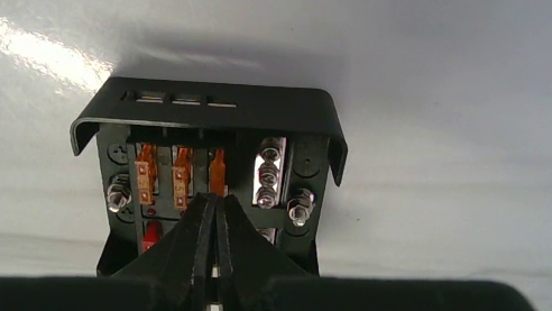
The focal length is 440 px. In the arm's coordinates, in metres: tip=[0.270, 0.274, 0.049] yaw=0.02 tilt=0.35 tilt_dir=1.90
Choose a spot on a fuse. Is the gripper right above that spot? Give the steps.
Fuse: pixel (146, 170)
Where the gripper would land: (211, 181)
Error right in the image ≈ -0.022 m
Error up in the image ≈ 0.006 m
Image right, in the arm's axes = (cos(yaw), sin(yaw)) = (cos(0.02), sin(0.02)) = (1.000, 0.020)
Image up, in the arm's axes = (-sin(yaw), cos(yaw)) = (-0.020, 1.000)
Move = error right × image right + error up × image up = -0.022 × (1.000, 0.020) + 0.006 × (-0.020, 1.000) = (-0.022, 0.006) m
New position = tip + move = (0.270, 0.274) + (-0.022, 0.006) = (0.248, 0.280) m
Distance to move = √((-0.022)² + 0.006²) = 0.023 m
Lined up (within 0.02 m)? 0.023 ≥ 0.02, so no
